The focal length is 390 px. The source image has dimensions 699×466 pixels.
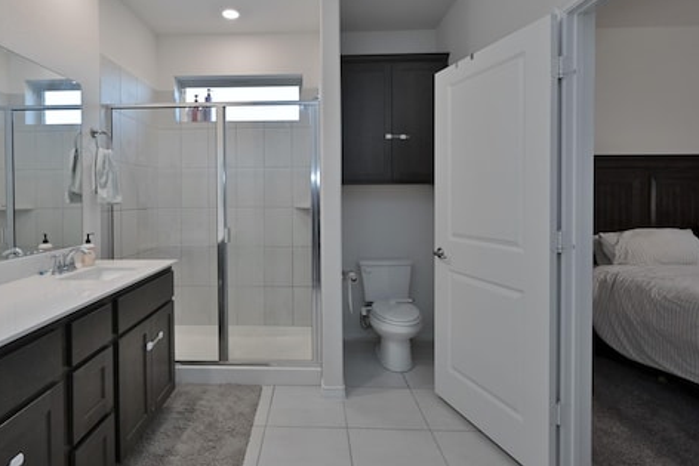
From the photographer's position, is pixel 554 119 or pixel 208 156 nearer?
pixel 554 119

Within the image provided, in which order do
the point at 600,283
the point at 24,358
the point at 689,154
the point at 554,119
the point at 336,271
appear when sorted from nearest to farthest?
1. the point at 24,358
2. the point at 554,119
3. the point at 336,271
4. the point at 600,283
5. the point at 689,154

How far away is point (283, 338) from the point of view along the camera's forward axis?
291cm

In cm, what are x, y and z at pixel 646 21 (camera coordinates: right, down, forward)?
(227, -166, 324)

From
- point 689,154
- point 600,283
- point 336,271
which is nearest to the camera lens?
point 336,271

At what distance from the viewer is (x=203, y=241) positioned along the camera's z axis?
2798mm

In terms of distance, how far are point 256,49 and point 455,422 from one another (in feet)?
10.0

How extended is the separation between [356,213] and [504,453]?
192cm

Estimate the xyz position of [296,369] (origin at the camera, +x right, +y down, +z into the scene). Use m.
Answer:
(-0.37, 0.90, 2.66)

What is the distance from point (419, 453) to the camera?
204 cm

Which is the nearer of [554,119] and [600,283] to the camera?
[554,119]

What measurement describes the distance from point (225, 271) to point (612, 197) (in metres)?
3.08

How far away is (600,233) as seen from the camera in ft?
11.2

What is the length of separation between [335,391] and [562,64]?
6.93 ft

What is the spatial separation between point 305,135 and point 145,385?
6.04ft

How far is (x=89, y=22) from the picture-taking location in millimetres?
2115

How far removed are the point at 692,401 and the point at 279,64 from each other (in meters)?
3.57

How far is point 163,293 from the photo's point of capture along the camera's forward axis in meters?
2.07

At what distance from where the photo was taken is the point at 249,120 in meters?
2.74

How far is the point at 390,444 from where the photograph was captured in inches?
82.6

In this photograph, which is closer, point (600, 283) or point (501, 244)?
point (501, 244)

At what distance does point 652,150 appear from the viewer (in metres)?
3.45

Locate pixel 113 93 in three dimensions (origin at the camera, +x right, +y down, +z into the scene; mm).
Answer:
(-1613, -948, 2427)
